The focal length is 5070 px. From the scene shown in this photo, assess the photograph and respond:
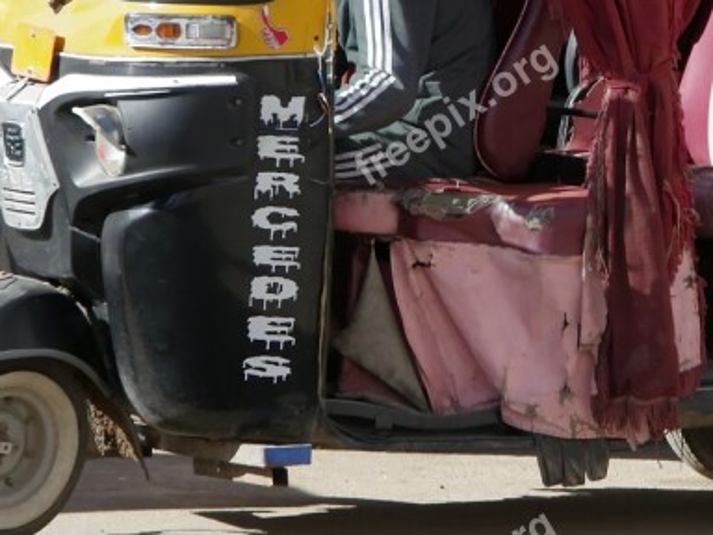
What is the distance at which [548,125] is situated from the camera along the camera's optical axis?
15648 millimetres

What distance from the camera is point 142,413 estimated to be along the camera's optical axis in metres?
12.6

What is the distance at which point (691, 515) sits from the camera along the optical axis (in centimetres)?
1494

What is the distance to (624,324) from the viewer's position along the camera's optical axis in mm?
12974

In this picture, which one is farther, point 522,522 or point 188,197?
point 522,522

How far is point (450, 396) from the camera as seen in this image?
1315 centimetres

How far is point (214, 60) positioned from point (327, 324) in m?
0.83

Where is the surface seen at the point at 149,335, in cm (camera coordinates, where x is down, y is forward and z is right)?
(17, 1240, -51)

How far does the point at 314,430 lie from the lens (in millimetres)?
12682

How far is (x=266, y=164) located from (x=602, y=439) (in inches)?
55.7

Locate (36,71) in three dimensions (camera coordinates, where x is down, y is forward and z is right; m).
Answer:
(-0.50, 13.01, -0.82)

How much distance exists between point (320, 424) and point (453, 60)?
1.28 m

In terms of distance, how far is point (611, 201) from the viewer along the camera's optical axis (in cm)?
1294

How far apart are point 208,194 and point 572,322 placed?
3.92 feet

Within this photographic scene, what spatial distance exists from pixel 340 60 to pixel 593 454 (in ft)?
4.40

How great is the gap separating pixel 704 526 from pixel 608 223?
187 cm

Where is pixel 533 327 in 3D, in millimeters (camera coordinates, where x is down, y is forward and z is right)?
(156, 13091, 458)

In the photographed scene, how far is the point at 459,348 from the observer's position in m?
13.2

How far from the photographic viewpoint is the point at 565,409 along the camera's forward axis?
1303 cm
